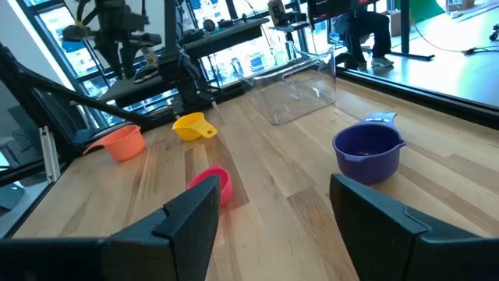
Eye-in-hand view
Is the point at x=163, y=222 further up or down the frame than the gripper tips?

Down.

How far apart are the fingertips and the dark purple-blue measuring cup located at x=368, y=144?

26.5cm.

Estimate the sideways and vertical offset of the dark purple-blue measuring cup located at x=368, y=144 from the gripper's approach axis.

Right 13.9cm / down 6.4cm.

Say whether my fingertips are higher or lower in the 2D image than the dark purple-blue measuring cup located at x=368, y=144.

Lower.

